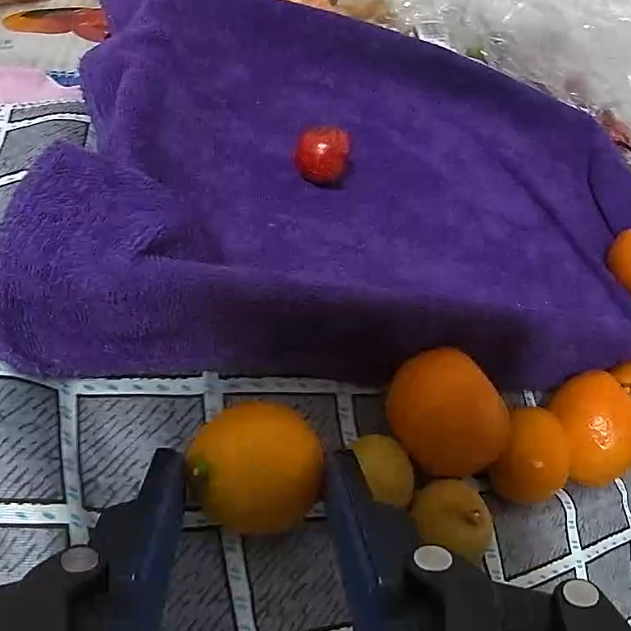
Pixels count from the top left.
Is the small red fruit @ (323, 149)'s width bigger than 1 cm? yes
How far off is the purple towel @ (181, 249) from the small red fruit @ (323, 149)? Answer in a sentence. The direct distance between the small red fruit @ (323, 149) and the purple towel @ (181, 249) works out to 9.0 cm.
